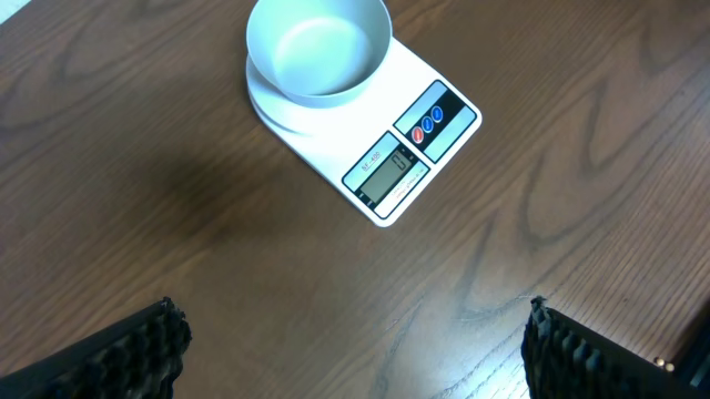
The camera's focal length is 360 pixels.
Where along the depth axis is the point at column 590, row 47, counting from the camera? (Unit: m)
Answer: about 0.386 metres
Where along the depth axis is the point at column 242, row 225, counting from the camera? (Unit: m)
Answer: about 0.346 metres
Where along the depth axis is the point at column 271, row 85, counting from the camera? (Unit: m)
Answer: about 0.331 metres
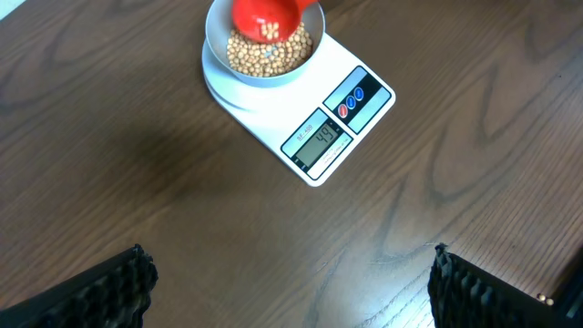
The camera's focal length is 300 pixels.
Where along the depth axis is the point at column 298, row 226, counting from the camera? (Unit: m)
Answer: about 0.336 metres
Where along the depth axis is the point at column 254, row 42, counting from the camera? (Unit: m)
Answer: about 0.328 metres
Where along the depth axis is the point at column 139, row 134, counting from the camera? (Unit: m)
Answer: about 0.359 metres
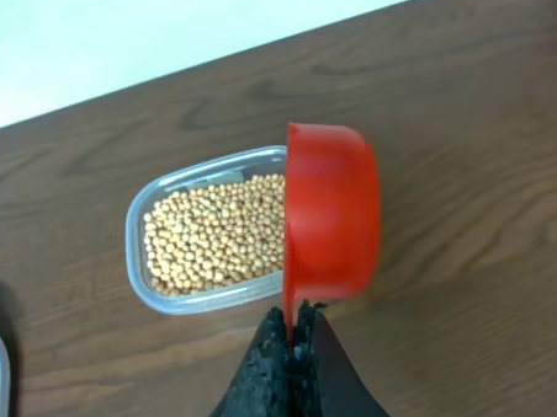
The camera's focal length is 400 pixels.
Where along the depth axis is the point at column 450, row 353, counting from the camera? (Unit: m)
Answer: about 0.304 metres
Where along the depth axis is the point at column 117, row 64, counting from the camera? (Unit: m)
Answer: about 0.476 metres
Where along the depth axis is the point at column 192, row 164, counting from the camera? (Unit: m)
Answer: about 0.432 metres
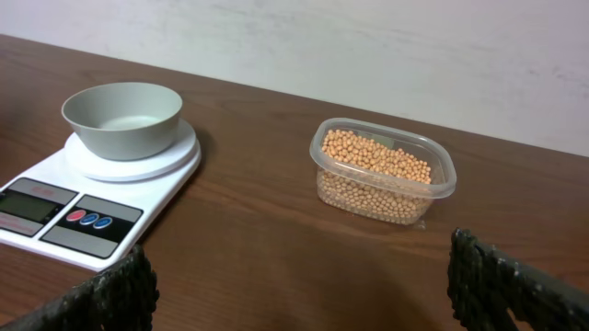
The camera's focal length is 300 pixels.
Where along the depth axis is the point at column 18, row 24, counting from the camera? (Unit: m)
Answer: about 0.676 metres
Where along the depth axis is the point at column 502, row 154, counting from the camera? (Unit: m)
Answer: about 0.533 metres
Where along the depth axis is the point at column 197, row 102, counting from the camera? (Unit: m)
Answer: about 0.541 metres
